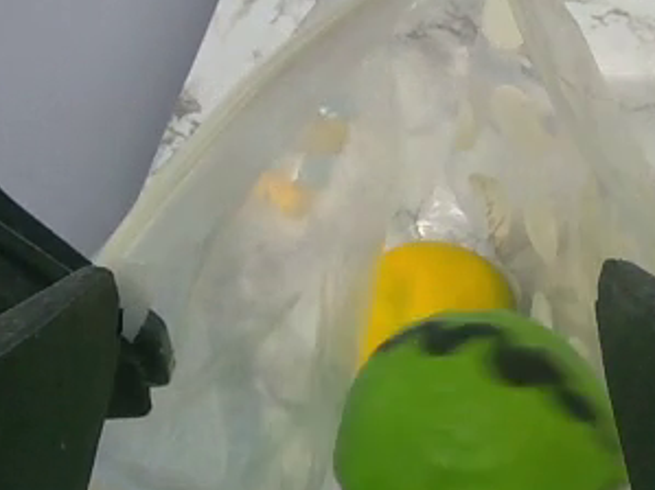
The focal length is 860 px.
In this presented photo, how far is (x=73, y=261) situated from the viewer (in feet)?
0.544

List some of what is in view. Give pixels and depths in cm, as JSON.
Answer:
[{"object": "yellow toy fruit", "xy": [430, 285], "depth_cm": 35.2}]

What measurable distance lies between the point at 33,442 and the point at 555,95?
306 mm

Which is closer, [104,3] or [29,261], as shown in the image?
[29,261]

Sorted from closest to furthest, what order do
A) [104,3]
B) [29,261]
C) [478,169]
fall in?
[29,261], [478,169], [104,3]

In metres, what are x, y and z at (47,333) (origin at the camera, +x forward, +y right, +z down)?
(0.122, -0.038, 0.012)

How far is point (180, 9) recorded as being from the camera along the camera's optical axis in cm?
70.8

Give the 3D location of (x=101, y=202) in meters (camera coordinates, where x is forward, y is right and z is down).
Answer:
(0.718, -0.183, -0.036)

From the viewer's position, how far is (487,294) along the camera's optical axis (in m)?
0.349

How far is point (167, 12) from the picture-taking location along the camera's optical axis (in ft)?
2.307

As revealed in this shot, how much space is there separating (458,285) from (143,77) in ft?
1.440

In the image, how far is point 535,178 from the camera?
383 mm

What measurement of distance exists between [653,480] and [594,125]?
10.66 inches

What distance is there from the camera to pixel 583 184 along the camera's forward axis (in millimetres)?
364

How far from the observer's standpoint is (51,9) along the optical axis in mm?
654

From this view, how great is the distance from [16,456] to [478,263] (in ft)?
0.890

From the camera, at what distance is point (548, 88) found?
0.378 m

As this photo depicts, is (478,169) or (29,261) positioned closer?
(29,261)
